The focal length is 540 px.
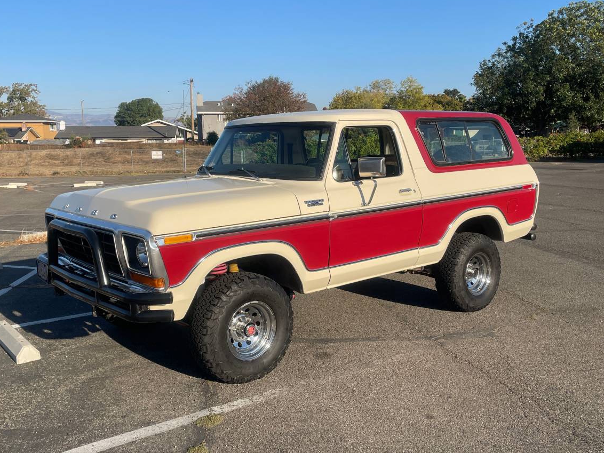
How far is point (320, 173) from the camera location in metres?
4.84

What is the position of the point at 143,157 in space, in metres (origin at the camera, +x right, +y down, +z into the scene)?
(-10.53, -4.61, 36.14)

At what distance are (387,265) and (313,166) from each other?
3.92ft

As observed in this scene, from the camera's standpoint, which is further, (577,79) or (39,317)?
(577,79)

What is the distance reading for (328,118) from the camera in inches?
198

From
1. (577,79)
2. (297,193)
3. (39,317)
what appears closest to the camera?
(297,193)

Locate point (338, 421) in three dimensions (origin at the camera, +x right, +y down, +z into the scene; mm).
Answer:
(255, 1360, 3787)

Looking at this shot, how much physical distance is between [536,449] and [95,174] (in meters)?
35.7

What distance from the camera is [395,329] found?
5565mm

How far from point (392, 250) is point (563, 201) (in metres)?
12.1

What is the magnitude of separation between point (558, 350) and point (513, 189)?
2.01m

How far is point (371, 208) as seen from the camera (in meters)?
4.99

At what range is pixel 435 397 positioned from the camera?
4.14 metres

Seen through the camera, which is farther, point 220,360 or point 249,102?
point 249,102

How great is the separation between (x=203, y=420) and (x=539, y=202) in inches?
538

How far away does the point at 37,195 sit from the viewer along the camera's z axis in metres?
21.1

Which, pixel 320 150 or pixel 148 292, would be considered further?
pixel 320 150

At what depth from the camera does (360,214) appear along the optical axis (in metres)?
4.91

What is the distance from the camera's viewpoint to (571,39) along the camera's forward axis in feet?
133

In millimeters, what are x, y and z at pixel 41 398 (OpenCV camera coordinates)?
(-2005, 1326, 4152)

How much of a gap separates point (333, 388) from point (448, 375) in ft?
3.23

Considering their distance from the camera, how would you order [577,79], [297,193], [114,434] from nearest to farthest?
[114,434], [297,193], [577,79]

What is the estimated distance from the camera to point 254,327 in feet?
14.7
